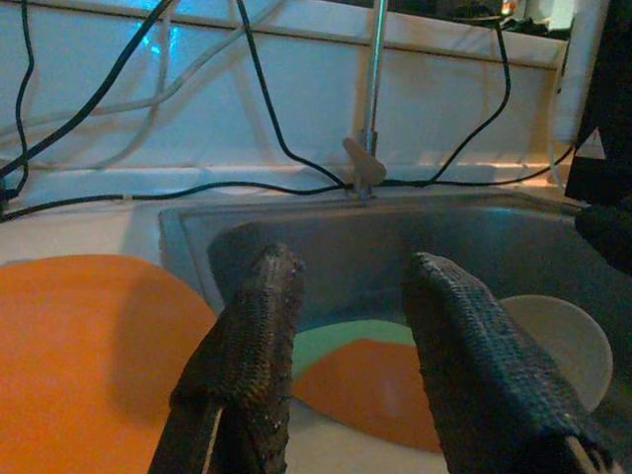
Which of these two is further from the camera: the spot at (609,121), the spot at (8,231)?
spot at (609,121)
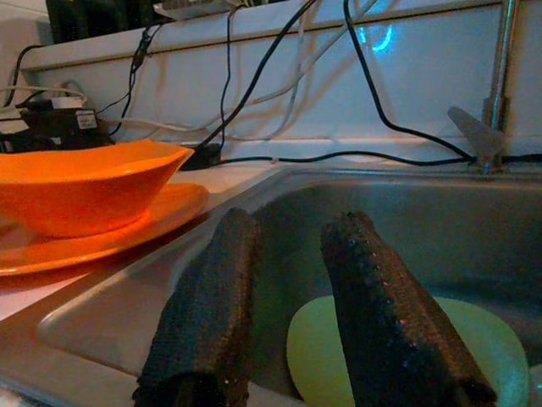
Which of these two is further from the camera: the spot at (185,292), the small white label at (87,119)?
small white label at (87,119)
